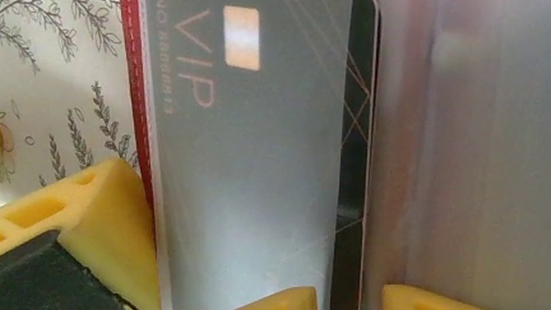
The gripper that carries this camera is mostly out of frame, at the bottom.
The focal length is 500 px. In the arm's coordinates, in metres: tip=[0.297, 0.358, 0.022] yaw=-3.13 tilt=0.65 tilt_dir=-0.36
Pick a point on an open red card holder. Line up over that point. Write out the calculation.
Open red card holder: at (133, 42)
Going straight down, the gripper lands at: (357, 302)
Error right in the image ≈ -0.059 m
Error up in the image ≈ 0.048 m
Image right, in the arm's axes = (cos(yaw), sin(yaw)) = (cos(-3.13), sin(-3.13)) = (-1.000, -0.012)
Image up, in the arm's axes = (-sin(yaw), cos(yaw)) = (0.012, -1.000)
Move = error right × image right + error up × image up = -0.059 × (-1.000, -0.012) + 0.048 × (0.012, -1.000) = (0.060, -0.047) m
Target = tip + move = (0.297, 0.358) + (0.060, -0.047) = (0.357, 0.311) m
Length of the move = √(0.060² + (-0.047)²) = 0.076 m
Lined up before the move (within 0.02 m)? 0.076 ≥ 0.02, so no
